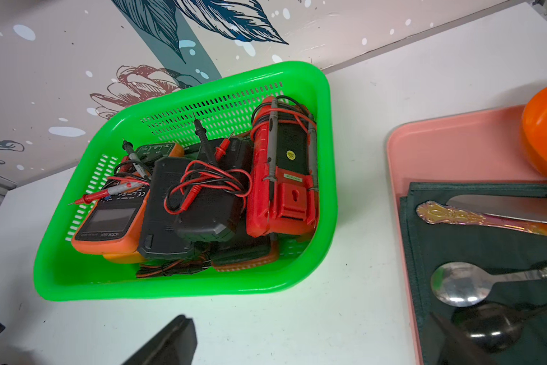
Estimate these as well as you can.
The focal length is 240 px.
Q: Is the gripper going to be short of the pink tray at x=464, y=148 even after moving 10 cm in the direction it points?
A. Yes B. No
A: A. Yes
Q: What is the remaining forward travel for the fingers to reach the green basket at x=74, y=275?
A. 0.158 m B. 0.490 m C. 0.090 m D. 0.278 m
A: A. 0.158 m
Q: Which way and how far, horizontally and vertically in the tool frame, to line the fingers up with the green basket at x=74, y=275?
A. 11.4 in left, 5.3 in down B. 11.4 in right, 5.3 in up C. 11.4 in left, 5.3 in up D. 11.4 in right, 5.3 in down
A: A. 11.4 in left, 5.3 in down
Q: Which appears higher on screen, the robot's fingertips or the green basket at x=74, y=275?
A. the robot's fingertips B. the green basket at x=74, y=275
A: B. the green basket at x=74, y=275
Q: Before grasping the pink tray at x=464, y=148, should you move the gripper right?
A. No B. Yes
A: B. Yes
